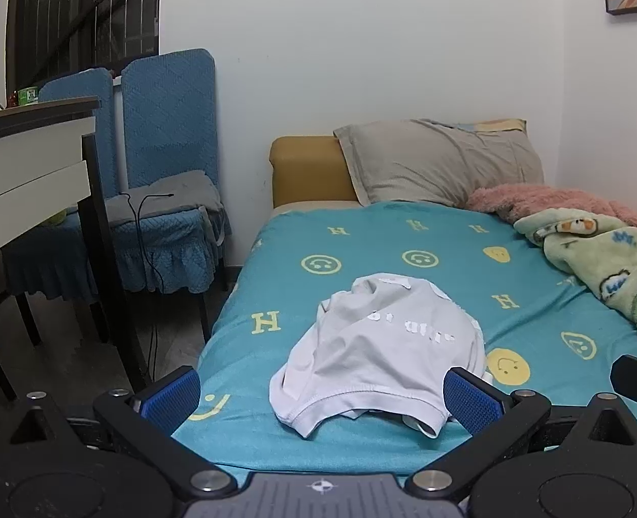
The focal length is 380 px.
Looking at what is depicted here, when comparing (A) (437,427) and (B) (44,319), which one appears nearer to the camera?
(A) (437,427)

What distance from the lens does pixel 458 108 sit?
1.214 m

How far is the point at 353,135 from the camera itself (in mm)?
1130

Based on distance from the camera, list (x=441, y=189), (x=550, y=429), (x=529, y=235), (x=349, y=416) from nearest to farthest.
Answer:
(x=550, y=429) < (x=349, y=416) < (x=529, y=235) < (x=441, y=189)

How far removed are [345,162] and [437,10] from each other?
67.2cm

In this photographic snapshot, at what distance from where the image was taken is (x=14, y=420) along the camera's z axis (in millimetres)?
64

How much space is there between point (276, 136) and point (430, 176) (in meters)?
0.549

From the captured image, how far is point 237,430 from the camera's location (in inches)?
14.26

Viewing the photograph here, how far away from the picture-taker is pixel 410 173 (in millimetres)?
1061

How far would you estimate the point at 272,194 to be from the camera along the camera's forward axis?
48.18 inches

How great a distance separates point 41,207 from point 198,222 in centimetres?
50.5

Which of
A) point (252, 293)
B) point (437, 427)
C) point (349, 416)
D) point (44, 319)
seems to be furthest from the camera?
point (44, 319)

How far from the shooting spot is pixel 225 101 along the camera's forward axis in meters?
1.235

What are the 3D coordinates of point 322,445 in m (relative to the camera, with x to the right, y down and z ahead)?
(0.003, 0.182, 0.339)

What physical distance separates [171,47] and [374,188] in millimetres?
898

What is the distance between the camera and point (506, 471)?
5.7 cm

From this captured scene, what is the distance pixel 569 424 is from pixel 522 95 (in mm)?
1465

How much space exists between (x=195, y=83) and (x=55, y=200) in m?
0.819

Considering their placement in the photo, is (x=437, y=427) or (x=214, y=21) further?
(x=214, y=21)

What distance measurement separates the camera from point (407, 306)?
0.417m

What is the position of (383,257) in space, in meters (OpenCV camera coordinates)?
(0.132, -0.004, 0.757)

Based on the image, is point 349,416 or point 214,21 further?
point 214,21

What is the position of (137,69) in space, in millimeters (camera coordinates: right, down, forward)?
(-646, -686, 1127)
